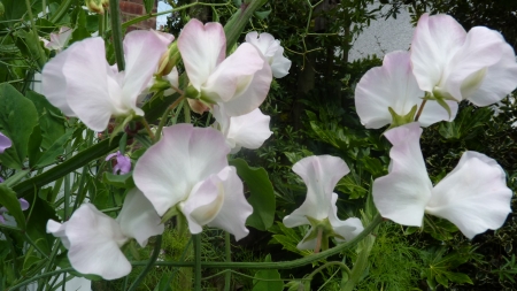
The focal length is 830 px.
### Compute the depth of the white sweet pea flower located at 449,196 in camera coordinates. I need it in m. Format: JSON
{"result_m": 0.322}

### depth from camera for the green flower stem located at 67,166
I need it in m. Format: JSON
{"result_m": 0.317}

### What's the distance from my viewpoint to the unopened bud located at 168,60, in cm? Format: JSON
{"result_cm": 30.0}

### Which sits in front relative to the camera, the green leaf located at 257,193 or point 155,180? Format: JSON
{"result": "point 155,180"}

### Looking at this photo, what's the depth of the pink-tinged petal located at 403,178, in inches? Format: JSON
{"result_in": 12.2}

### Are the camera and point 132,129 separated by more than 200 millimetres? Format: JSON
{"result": true}

